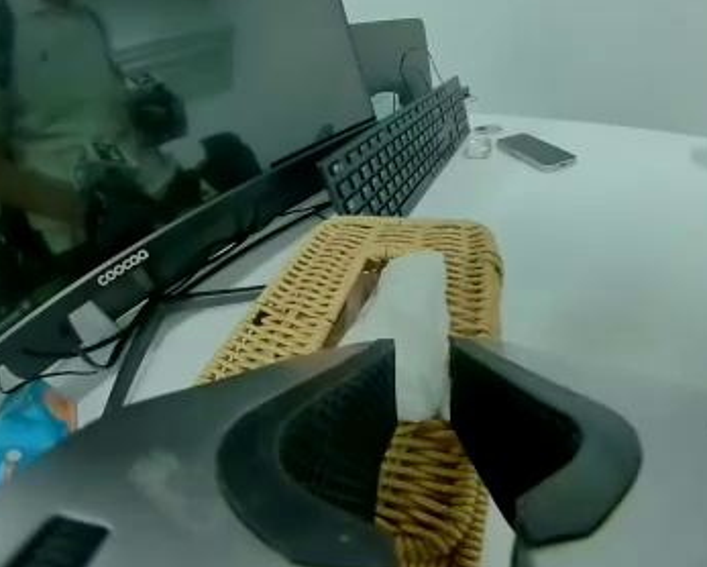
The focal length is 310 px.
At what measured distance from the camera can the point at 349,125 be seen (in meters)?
0.319

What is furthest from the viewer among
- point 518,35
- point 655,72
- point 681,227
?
point 518,35

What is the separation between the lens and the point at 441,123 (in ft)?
1.425

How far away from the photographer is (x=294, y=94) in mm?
266

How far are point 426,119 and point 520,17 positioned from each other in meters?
0.411

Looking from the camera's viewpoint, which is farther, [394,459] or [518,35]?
[518,35]

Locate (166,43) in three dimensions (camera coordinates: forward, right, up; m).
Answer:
(0.180, -0.158, 0.171)

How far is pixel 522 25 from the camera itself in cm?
44.2

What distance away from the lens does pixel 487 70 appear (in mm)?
569

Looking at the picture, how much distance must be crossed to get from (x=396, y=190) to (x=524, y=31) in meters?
0.541

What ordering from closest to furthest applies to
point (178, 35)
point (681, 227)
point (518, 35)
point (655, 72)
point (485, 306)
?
point (485, 306) → point (178, 35) → point (681, 227) → point (655, 72) → point (518, 35)

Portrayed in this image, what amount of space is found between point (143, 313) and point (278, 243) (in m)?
0.176

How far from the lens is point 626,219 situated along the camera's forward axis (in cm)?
26.3

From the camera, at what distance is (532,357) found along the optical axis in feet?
0.680

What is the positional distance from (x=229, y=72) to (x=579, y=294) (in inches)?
14.27

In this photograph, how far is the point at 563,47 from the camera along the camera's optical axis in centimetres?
41.8

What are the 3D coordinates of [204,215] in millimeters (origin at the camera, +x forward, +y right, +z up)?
(252, -127, 52)

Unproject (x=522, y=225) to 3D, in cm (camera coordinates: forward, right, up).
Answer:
(31.0, 19.0, 5.8)

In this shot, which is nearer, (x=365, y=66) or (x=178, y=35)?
(x=178, y=35)

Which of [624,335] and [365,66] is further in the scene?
[365,66]

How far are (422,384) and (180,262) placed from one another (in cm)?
33.6

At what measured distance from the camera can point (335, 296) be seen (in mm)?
174

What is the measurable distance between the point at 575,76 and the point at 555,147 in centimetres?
24.8
